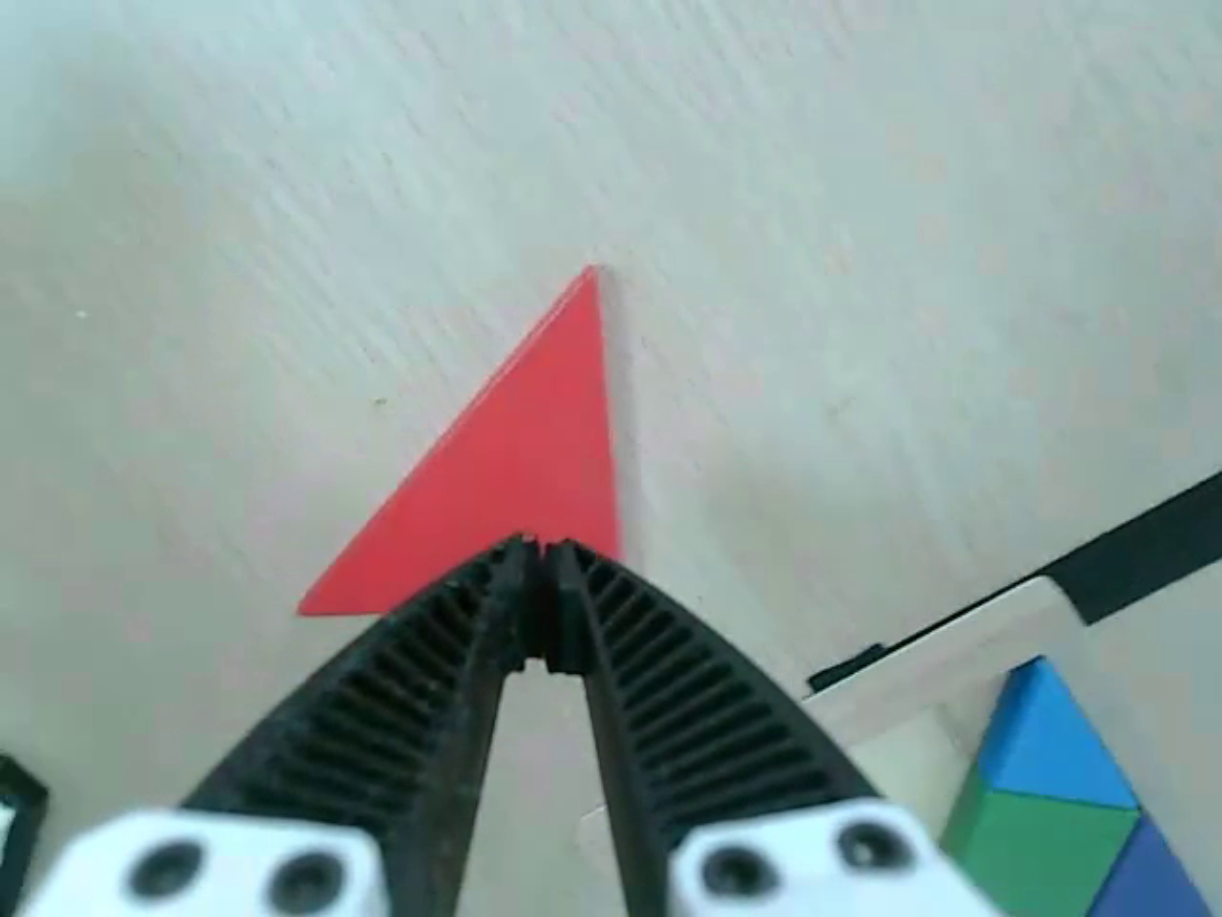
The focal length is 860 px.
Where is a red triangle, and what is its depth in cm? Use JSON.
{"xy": [524, 463], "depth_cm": 17.4}
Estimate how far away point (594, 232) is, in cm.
16.0
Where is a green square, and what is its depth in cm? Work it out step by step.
Pixel: (1037, 854)
Opposite edges: (946, 831), (1107, 871)
Apparent size = √((1107 - 946)² + (871 - 831)²) = 166 px
Physical size ≈ 4.0 cm
Depth = focal length × physical size / apparent size = 860 × 4.0 / 166 = 20.7 cm
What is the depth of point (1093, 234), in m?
0.158
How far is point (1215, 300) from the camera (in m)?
0.161
